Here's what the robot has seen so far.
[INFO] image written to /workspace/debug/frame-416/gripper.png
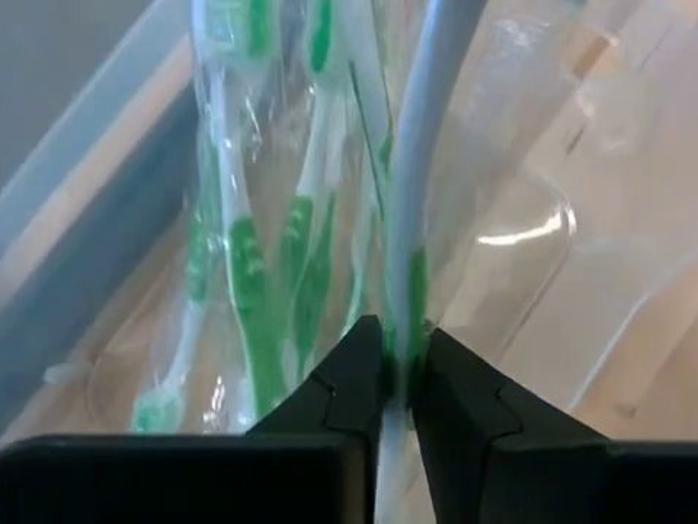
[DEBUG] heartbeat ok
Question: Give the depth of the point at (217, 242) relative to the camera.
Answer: approximately 0.116 metres

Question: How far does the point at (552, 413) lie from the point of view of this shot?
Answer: approximately 0.064 metres

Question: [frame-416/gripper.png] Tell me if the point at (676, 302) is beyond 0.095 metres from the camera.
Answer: yes

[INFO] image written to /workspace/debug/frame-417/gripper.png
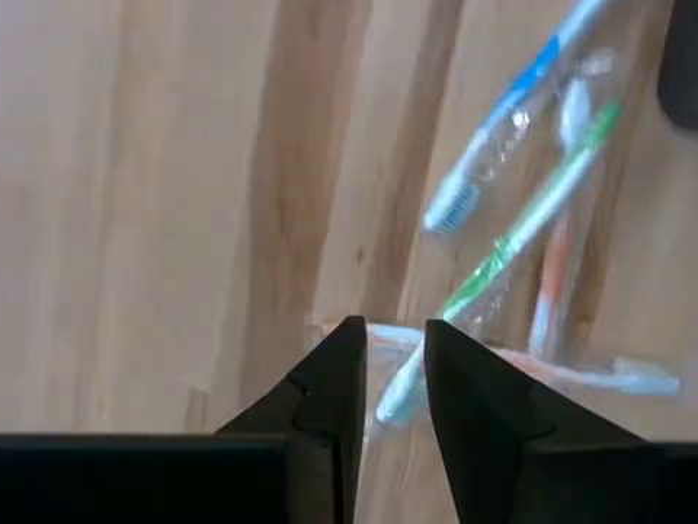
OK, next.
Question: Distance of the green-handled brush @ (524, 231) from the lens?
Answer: approximately 0.239 metres

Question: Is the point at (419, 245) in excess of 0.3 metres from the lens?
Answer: no

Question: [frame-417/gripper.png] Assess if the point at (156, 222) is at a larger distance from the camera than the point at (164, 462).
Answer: yes

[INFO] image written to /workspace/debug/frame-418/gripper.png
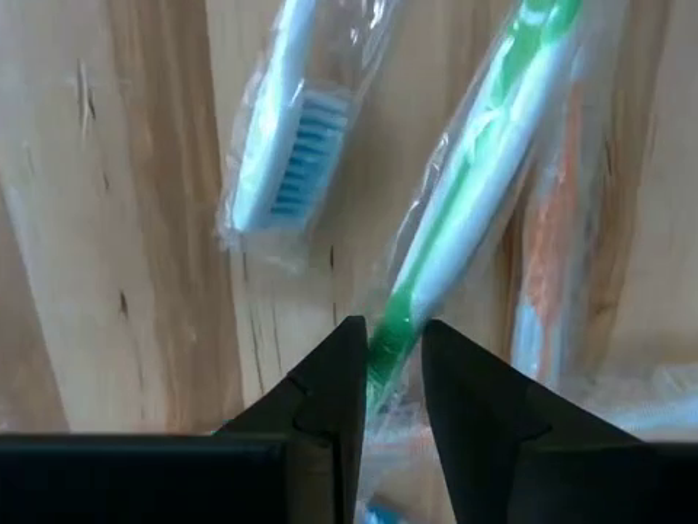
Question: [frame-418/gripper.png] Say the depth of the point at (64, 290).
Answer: approximately 0.104 metres

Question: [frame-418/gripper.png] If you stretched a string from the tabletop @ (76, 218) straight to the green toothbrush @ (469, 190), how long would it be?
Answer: approximately 0.081 metres

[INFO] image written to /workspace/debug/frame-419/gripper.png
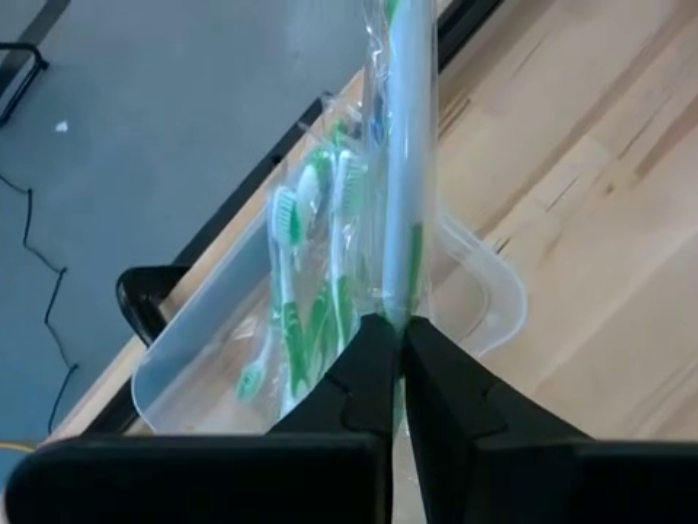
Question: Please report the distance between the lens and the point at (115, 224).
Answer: approximately 1.356 metres

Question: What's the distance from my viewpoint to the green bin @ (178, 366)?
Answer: approximately 0.329 metres

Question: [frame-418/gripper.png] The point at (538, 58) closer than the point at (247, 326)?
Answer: yes

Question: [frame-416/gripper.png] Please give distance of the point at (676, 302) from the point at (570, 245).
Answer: approximately 0.045 metres

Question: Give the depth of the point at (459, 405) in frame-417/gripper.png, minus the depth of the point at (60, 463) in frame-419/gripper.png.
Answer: 0.044 metres

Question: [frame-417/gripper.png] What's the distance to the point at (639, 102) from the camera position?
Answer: approximately 0.232 metres

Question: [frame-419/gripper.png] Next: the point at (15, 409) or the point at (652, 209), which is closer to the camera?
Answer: the point at (652, 209)

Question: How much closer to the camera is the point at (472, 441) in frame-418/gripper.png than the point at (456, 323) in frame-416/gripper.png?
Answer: 0.102 metres

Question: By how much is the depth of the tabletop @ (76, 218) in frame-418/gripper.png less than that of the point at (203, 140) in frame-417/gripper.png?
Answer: 0.138 metres

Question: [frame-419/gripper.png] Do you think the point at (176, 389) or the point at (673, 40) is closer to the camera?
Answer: the point at (673, 40)

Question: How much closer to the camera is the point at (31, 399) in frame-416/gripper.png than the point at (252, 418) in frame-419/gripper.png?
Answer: 0.166 metres

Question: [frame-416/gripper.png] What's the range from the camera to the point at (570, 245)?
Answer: approximately 0.179 metres

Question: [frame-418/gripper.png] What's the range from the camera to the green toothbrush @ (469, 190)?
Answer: approximately 0.095 metres

